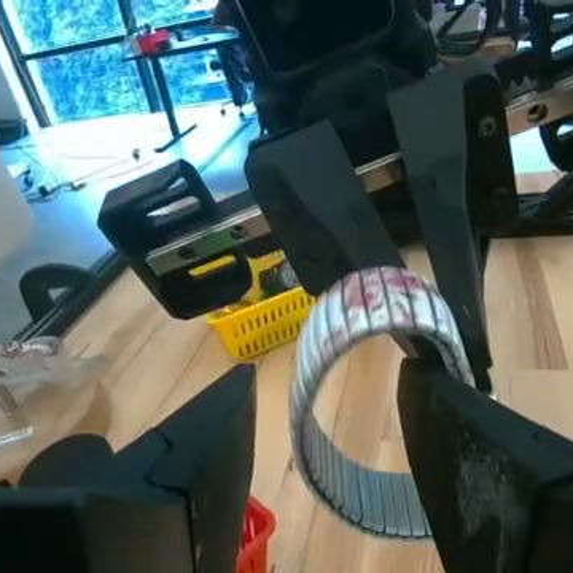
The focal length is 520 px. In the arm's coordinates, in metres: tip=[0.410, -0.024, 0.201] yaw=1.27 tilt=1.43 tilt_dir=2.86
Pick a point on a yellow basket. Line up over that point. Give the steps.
Yellow basket: pixel (257, 327)
Where the gripper would land: (334, 381)
Offset right in the picture ≈ -0.065 m
Offset up in the picture ≈ 0.294 m
Picture right, in the arm's axes = (cos(yaw), sin(yaw)) = (cos(1.27), sin(1.27)) = (0.296, 0.955)
Picture up, in the arm's axes = (-sin(yaw), cos(yaw)) = (-0.955, 0.296)
Move = offset right · picture right + offset up · picture up = -0.065 · (0.296, 0.955) + 0.294 · (-0.955, 0.296) = (-0.300, 0.025) m
Target = tip + move = (0.410, -0.024) + (-0.300, 0.025) = (0.110, 0.001) m
Distance to move = √((-0.300)² + 0.025²) = 0.301 m
Lined up before the move (within 0.02 m)? 0.301 ≥ 0.02, so no
